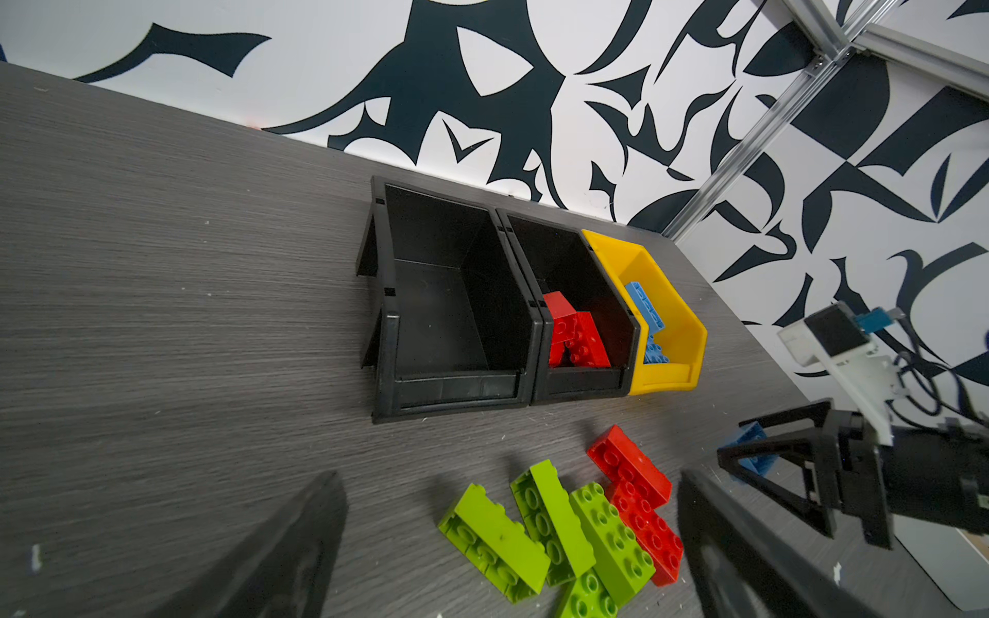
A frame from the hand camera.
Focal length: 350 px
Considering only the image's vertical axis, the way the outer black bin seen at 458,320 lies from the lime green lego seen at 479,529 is up.
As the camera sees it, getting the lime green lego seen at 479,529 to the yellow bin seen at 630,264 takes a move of 18.9 cm right, 16.8 cm up and 28.3 cm forward.
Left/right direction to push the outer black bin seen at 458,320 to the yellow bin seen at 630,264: right.
